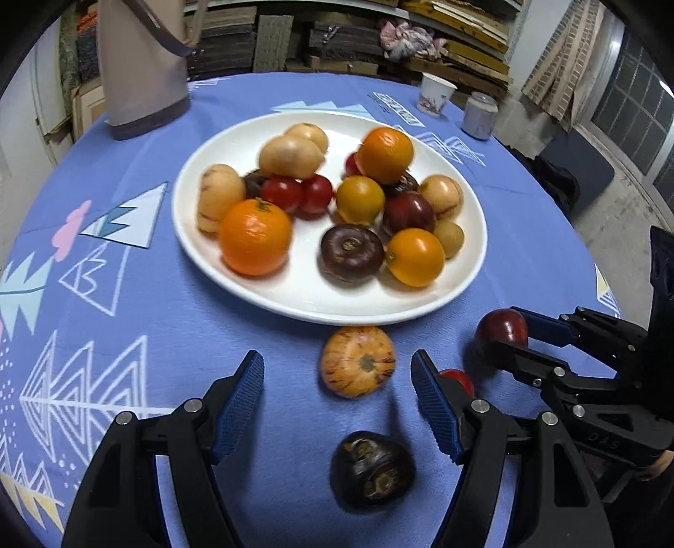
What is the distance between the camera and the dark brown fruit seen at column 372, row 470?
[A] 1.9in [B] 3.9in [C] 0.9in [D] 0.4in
[B] 3.9in
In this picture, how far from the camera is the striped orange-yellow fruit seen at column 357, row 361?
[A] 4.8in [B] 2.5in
[A] 4.8in
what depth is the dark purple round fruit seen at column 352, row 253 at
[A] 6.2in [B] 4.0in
[A] 6.2in
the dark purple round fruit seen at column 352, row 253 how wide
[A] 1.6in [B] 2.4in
[A] 1.6in
